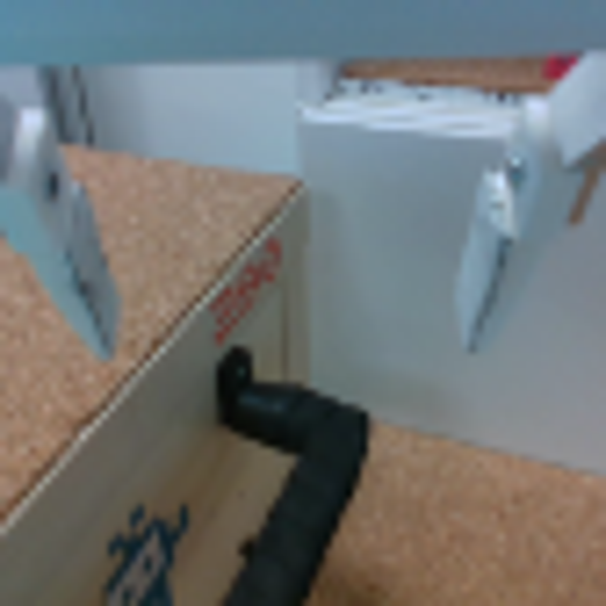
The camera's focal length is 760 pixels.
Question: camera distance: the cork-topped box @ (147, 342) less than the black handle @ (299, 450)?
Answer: yes

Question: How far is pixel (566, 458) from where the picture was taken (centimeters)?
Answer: 54.3

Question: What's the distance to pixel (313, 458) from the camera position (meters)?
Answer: 0.333

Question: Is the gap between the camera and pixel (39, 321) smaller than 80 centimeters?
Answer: yes

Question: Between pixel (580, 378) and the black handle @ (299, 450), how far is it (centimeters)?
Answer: 24.5

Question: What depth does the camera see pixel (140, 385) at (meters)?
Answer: 0.295

